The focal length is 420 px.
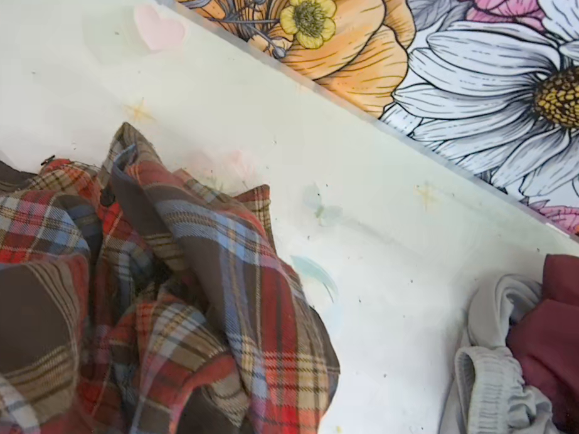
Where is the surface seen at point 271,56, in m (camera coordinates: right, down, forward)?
(-0.026, -0.170, 0.498)

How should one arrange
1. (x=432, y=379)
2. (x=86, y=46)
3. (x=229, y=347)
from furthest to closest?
(x=432, y=379) > (x=86, y=46) > (x=229, y=347)

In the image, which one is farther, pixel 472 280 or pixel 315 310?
pixel 472 280

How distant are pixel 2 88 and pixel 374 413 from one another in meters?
0.403

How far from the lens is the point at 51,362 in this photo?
0.504 ft

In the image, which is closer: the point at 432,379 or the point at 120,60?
the point at 120,60

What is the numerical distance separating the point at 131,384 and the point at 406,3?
1.304ft

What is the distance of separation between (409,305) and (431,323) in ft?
0.095

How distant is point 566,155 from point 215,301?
50.9 centimetres

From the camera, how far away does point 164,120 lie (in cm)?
37.3

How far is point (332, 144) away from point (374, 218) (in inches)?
3.34

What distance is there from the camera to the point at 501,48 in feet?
1.507

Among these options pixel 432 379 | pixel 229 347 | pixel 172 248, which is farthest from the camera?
pixel 432 379

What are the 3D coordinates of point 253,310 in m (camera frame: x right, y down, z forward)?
(-0.019, 0.042, 0.202)

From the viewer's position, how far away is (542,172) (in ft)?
1.918

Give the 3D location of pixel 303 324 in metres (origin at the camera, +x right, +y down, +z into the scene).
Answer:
(0.005, 0.052, 0.220)

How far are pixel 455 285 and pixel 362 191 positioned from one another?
5.40 inches

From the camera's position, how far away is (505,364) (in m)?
0.409

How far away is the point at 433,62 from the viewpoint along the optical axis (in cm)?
48.1

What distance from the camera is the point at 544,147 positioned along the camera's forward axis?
0.551m

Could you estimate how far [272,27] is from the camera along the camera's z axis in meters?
0.471

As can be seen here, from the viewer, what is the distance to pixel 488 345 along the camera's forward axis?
43.5 cm

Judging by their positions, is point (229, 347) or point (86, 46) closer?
point (229, 347)
